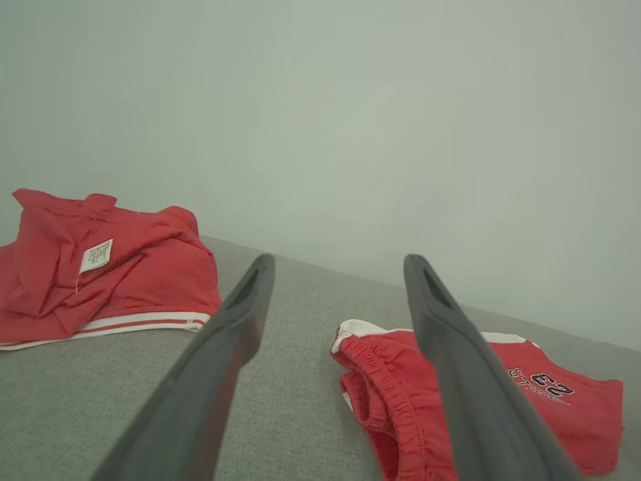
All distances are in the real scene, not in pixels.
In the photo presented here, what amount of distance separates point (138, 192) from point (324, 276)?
435 millimetres

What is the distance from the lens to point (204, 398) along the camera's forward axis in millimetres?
64

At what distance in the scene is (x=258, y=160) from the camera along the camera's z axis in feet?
2.004

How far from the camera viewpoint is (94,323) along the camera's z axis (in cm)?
28.0

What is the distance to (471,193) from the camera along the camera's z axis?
600mm

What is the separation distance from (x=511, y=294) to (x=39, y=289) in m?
0.746

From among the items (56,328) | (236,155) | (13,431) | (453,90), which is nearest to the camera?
(13,431)

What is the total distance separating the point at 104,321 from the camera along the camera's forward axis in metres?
0.282

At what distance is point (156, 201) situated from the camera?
65.4 centimetres

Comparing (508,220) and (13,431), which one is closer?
(13,431)

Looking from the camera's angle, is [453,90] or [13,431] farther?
[453,90]

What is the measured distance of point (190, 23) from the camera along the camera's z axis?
54.2cm

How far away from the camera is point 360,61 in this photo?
0.542 m

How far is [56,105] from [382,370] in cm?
73.7

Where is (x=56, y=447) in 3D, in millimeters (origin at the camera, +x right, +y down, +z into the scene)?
(-158, 124, 197)

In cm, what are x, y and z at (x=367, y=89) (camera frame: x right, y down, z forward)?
(8.1, -26.1, 55.6)

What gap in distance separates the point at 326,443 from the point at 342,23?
1.906 feet

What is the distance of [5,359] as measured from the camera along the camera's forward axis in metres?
0.240

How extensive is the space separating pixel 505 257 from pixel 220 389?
69.2 centimetres

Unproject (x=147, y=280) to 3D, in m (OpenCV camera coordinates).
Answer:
(-0.149, 0.034, 0.290)

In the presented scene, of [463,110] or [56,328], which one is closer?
[56,328]

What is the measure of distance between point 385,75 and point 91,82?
0.525 metres

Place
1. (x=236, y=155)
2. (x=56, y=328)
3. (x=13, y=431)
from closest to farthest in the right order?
(x=13, y=431) → (x=56, y=328) → (x=236, y=155)
